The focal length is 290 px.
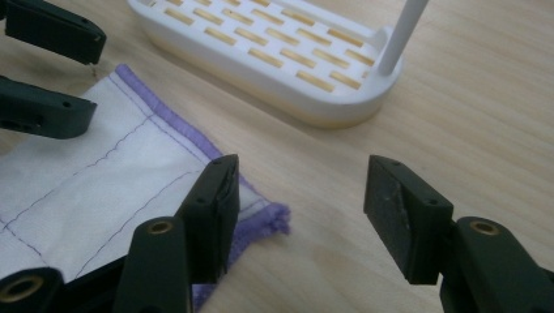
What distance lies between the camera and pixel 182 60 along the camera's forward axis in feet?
0.578

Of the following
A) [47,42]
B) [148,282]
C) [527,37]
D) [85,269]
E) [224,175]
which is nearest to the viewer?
[148,282]

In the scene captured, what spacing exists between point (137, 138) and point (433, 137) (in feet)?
0.528

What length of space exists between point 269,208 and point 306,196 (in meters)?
0.020

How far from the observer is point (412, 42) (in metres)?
0.178

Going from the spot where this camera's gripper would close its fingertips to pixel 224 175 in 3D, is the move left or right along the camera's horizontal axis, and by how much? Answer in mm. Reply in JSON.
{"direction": "left", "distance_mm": 23}

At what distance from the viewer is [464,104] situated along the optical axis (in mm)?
161

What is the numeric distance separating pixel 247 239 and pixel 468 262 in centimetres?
9.4

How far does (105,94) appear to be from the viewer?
6.44 inches

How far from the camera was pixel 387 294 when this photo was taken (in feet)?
0.415

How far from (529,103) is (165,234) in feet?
0.659

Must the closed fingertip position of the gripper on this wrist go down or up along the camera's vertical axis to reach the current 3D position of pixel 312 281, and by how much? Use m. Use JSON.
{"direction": "down", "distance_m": 0.050}

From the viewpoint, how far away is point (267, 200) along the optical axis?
14.1cm

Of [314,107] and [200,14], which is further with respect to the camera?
[200,14]

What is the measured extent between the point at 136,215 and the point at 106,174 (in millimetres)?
38

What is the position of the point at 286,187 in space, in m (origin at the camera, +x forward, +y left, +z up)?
(0.145, -0.005, -0.016)

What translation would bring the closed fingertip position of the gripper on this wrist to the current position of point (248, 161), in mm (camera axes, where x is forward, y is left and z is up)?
(39, 23, 4)

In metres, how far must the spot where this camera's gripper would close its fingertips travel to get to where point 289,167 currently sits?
0.037

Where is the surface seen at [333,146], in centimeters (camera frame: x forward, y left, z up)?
(15.3, -3.1, 0.5)

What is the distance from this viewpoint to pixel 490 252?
58 millimetres

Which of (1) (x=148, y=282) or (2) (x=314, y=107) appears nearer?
(1) (x=148, y=282)

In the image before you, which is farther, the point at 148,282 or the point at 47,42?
the point at 47,42

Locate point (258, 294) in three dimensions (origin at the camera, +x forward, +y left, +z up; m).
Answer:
(0.127, 0.008, -0.062)

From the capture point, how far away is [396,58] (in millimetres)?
126

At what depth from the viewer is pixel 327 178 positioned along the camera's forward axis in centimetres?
14.7

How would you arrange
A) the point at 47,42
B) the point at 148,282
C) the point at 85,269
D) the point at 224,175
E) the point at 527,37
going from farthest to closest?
the point at 527,37
the point at 47,42
the point at 85,269
the point at 224,175
the point at 148,282

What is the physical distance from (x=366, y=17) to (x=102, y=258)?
0.658 feet
